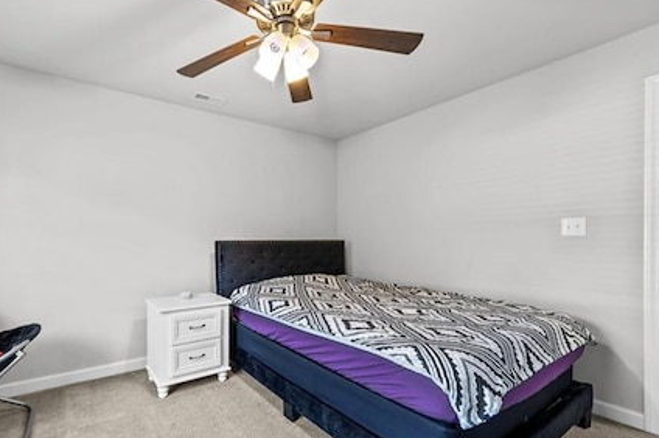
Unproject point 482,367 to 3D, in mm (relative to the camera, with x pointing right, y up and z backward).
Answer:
(583, -607, -1472)

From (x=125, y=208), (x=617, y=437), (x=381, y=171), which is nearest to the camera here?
(x=617, y=437)

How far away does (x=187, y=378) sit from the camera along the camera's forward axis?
2380 millimetres

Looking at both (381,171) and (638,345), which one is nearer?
(638,345)

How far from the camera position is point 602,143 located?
2.64m

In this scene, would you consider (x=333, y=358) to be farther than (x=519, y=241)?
No

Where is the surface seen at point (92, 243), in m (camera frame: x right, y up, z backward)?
(-1.94, -0.20, -2.49)

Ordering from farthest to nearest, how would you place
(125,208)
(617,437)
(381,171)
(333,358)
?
1. (381,171)
2. (125,208)
3. (617,437)
4. (333,358)

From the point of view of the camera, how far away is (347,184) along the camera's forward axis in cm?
430

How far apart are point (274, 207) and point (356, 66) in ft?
5.45

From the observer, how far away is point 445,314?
2.23m

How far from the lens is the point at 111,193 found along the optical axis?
2.61m

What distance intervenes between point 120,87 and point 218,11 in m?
1.35

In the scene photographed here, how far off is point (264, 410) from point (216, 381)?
622mm

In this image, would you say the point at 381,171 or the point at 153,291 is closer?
the point at 153,291

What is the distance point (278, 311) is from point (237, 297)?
2.28 feet

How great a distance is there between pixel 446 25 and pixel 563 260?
5.70 feet

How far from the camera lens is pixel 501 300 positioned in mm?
2933

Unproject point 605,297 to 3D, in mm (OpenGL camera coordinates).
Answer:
(1702, -533, -2545)

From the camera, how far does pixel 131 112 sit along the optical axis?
2773 millimetres

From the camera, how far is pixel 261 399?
2.34 m

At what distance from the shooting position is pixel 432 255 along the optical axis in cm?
345

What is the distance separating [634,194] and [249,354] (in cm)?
274
